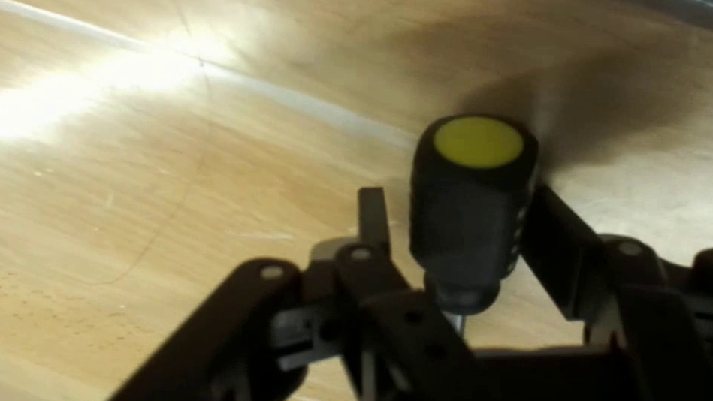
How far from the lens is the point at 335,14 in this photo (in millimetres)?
148

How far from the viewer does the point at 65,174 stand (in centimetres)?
21.3

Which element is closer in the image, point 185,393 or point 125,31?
point 185,393

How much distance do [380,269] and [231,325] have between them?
3.2 centimetres

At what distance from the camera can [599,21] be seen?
13.2 cm

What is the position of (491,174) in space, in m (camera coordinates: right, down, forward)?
(0.033, -0.006, 0.133)

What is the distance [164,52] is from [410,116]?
0.077 metres

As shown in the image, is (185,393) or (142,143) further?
(142,143)

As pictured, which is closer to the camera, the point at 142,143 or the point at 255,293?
the point at 255,293

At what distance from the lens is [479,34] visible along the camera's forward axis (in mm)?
141

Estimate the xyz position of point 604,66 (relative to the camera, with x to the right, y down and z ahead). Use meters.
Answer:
(0.063, -0.034, 0.138)

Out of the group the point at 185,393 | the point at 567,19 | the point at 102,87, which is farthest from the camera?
the point at 102,87

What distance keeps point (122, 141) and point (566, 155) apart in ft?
0.481

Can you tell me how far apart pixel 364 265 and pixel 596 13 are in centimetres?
8.3

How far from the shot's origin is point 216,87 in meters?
0.172

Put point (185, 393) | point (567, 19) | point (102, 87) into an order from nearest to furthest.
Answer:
point (185, 393), point (567, 19), point (102, 87)

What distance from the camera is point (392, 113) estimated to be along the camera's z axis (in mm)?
161

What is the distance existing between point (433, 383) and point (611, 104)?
10.1cm

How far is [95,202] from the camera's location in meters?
0.218

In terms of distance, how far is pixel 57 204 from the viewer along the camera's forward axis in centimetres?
22.4

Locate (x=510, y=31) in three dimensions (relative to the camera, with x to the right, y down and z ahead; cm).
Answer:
(3.9, -4.3, 13.9)

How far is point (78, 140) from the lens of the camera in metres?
0.201

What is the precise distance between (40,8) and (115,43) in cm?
2.5
